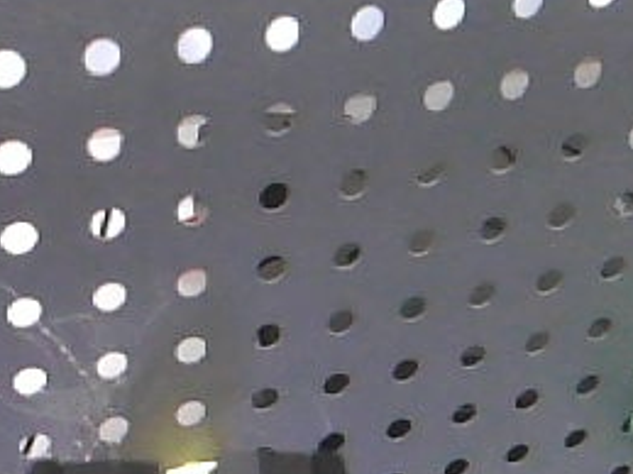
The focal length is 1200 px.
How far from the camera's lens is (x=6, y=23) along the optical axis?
189 mm

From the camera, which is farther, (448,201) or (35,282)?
(448,201)

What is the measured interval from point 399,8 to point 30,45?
2.62 inches

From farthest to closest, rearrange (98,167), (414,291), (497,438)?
(497,438), (414,291), (98,167)

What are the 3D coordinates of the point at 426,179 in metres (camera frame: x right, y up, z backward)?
(0.021, 0.011, -0.239)

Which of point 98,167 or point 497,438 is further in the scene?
point 497,438

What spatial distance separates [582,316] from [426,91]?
7.5 centimetres

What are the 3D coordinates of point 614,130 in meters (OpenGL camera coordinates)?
(0.060, 0.022, -0.254)

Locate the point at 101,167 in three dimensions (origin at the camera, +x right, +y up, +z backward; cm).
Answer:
(-3.7, 1.2, -20.8)

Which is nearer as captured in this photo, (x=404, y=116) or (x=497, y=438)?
(x=404, y=116)

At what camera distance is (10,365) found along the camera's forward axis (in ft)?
0.723

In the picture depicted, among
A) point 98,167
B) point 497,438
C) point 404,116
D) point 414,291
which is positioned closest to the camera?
point 98,167

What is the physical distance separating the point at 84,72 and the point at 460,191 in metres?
0.083

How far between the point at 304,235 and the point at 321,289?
0.014 metres

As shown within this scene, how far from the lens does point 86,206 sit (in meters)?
0.210

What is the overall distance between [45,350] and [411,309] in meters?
0.077

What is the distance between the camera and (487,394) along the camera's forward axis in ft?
0.904

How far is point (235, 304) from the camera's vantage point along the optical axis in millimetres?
234

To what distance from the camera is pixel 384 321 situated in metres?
0.252

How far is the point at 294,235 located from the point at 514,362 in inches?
2.74

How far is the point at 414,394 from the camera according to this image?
266 mm

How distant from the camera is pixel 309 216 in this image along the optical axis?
231 mm

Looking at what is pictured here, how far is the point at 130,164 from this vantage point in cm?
21.0
